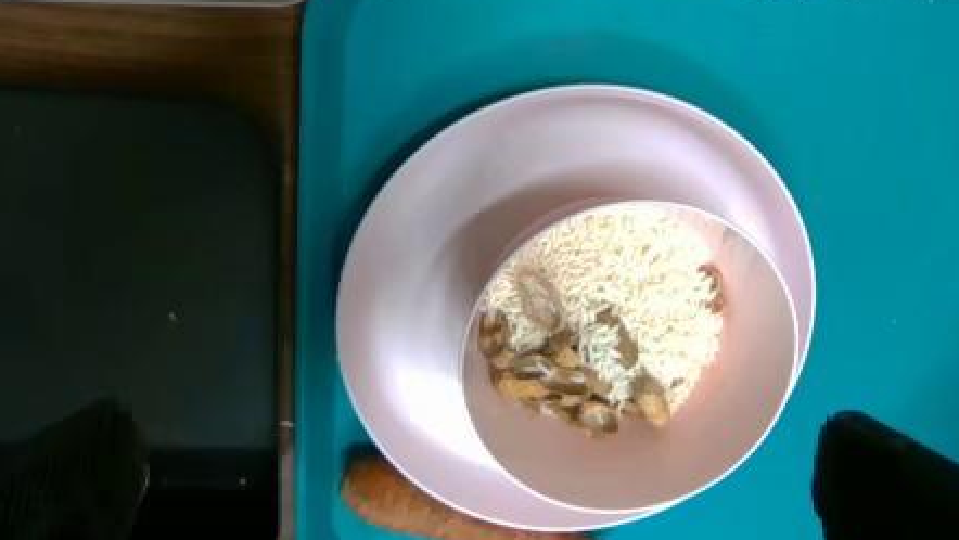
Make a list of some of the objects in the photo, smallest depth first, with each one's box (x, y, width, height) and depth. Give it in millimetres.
pink plate: [336, 87, 480, 444]; 270 mm
pink bowl: [460, 202, 338, 310]; 276 mm

